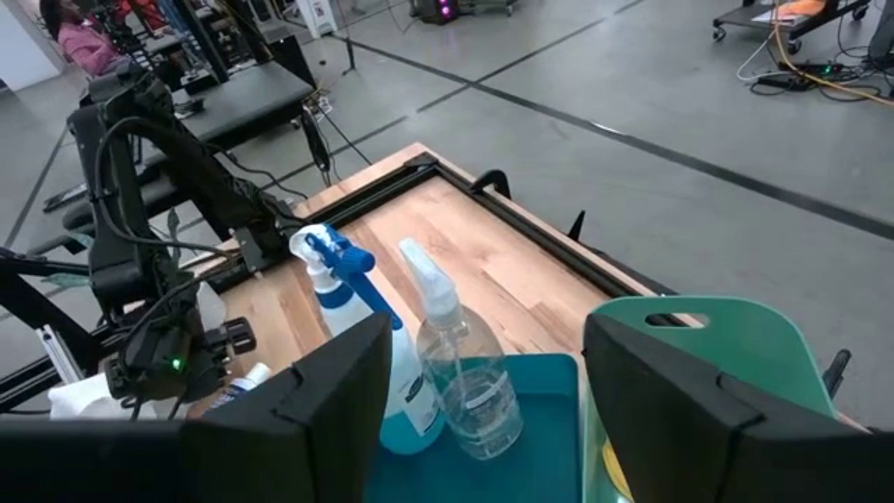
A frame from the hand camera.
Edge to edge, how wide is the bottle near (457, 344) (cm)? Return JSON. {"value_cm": 7.1}
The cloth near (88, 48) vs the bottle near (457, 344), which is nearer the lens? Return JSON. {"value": "bottle"}
